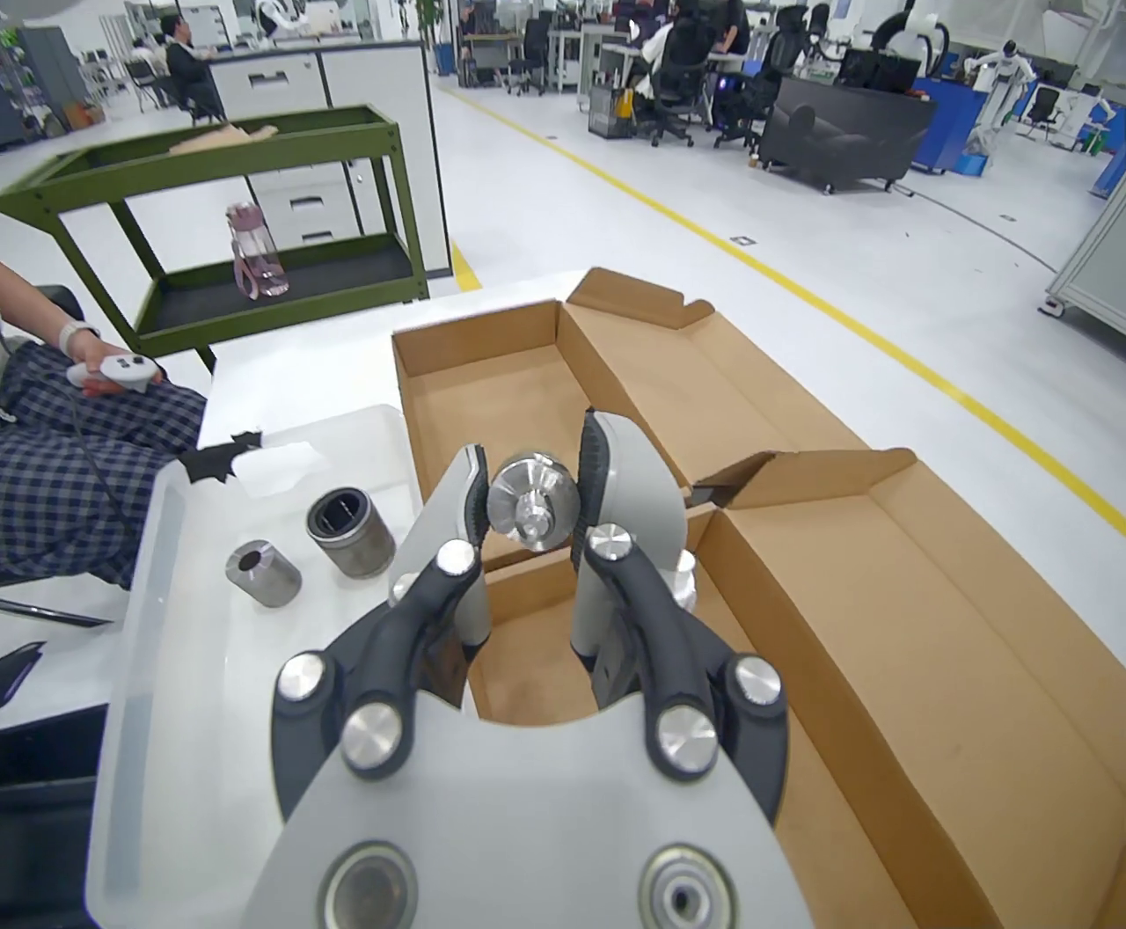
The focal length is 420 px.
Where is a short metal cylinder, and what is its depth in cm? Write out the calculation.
Position in the image: (266, 571)
Endpoints: (236, 549), (290, 600)
Apparent size = √((290 − 236)² + (600 − 549)²) = 74 px
Physical size ≈ 6.1 cm
Depth = focal length × physical size ÷ apparent size = 420 × 6.1 ÷ 74 = 34.6 cm
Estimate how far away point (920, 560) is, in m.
0.359
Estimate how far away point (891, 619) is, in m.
0.290
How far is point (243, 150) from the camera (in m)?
0.719
